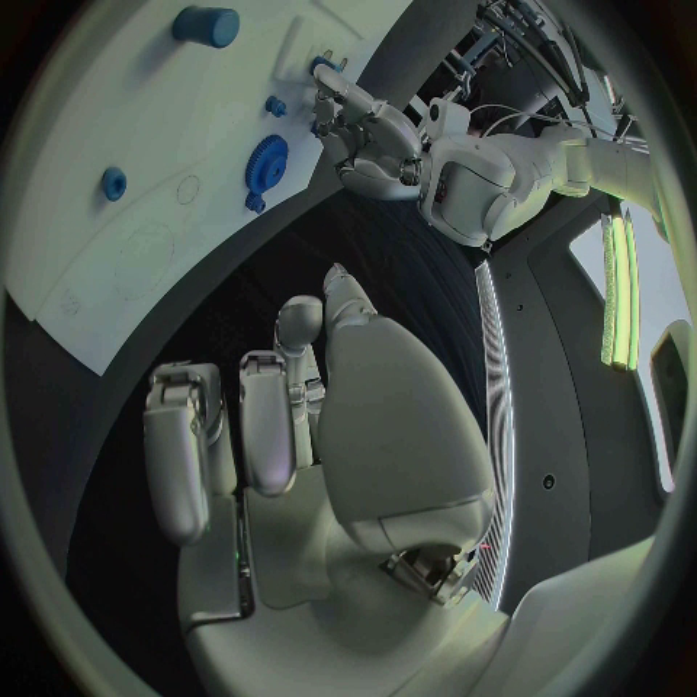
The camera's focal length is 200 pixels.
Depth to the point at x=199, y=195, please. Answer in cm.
The point at x=199, y=195 appears at a camera distance of 12.9 cm.
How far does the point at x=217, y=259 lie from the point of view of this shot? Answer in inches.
The point at x=217, y=259 sits 9.6 in from the camera.
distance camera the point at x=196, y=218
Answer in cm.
The point at x=196, y=218 appears at a camera distance of 14.4 cm.
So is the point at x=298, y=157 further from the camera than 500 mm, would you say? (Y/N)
N
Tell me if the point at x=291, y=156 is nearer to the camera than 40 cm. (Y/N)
Y
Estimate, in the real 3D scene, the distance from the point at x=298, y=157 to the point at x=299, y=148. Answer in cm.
The estimated distance from the point at x=299, y=148 to the point at x=298, y=157 is 1.5 cm.
